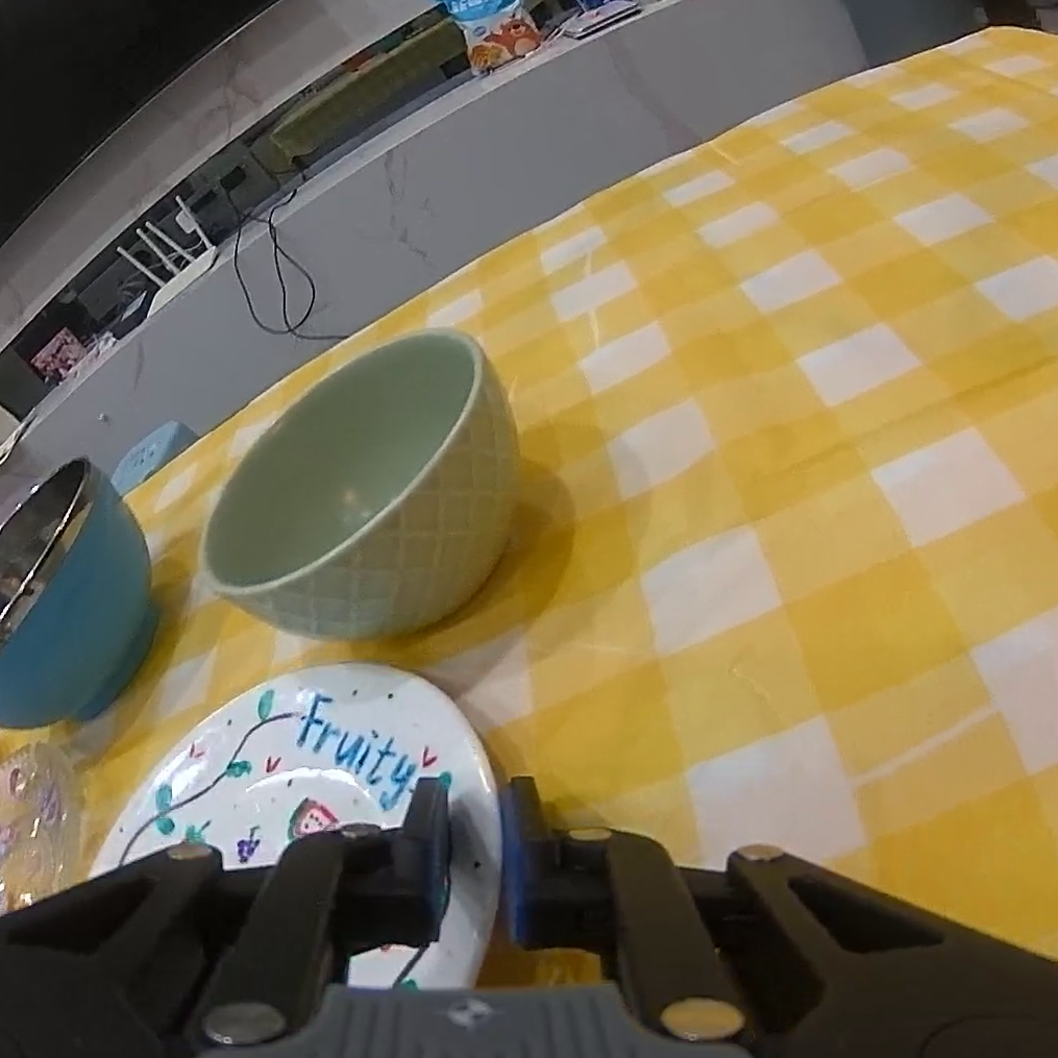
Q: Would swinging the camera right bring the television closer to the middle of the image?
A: no
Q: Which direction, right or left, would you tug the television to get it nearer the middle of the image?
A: right
